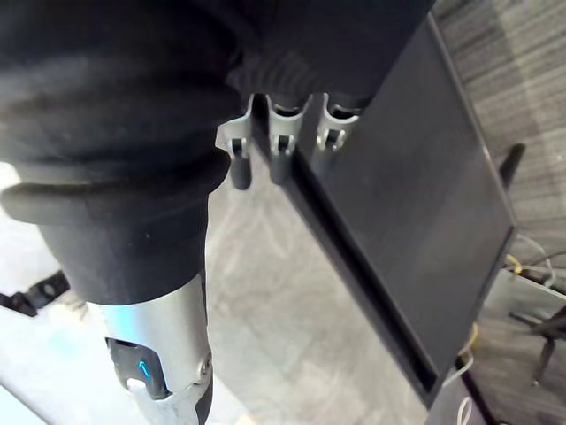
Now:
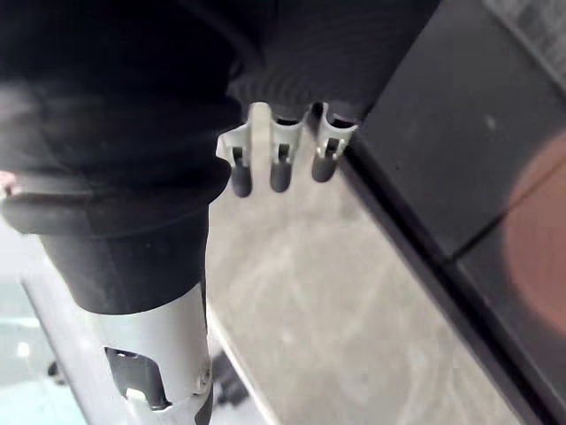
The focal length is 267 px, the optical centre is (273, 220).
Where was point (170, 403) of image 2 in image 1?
on the gripper
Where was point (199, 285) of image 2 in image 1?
on the gripper
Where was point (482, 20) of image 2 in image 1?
out of view
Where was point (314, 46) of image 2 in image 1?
on the gripper
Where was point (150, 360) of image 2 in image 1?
on the gripper
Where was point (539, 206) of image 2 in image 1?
hidden
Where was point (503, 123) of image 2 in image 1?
hidden
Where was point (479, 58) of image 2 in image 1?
out of view
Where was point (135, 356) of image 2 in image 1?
on the gripper
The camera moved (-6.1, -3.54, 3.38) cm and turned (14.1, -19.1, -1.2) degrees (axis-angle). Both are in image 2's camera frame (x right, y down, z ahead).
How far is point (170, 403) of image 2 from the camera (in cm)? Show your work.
In image 1: it moves with the camera, so can't triangulate
Depth by eye ≈ 7.8 cm
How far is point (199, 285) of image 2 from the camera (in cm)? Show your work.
In image 1: it moves with the camera, so can't triangulate
Depth by eye ≈ 7.1 cm
